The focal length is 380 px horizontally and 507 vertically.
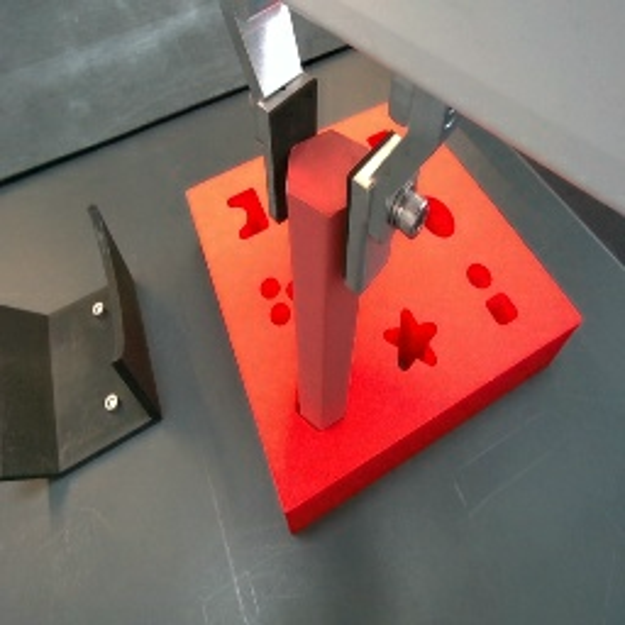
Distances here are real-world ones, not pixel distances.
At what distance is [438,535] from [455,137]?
32.1 centimetres

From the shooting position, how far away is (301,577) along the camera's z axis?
0.805ft

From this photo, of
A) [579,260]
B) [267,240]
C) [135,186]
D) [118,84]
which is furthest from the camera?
[118,84]

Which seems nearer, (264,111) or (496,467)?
(264,111)

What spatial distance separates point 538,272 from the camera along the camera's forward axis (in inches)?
11.04

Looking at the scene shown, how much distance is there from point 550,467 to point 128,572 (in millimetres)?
296

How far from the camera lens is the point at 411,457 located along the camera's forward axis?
27.6 centimetres

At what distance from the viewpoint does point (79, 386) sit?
11.95 inches

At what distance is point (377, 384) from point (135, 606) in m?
0.189

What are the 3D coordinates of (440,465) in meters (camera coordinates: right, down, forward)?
(0.097, 0.082, 0.273)

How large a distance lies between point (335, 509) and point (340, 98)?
36.1 centimetres

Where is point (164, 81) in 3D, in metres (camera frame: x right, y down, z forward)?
(-0.169, -0.208, 0.455)

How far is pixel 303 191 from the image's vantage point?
12.7 cm

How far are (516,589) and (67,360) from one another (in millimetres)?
355

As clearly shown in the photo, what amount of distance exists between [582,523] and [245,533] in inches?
8.90

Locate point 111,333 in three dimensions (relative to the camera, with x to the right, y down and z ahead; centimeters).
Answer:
(-16.7, 1.4, 32.5)

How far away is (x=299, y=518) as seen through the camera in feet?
0.775

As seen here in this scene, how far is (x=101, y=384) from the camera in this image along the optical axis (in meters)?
0.304

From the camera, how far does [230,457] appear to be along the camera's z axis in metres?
0.281

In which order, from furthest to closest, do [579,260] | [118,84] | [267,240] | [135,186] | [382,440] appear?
[118,84]
[135,186]
[579,260]
[267,240]
[382,440]

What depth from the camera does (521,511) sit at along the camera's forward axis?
0.257 meters

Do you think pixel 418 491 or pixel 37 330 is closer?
pixel 418 491

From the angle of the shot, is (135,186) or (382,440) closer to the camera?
(382,440)
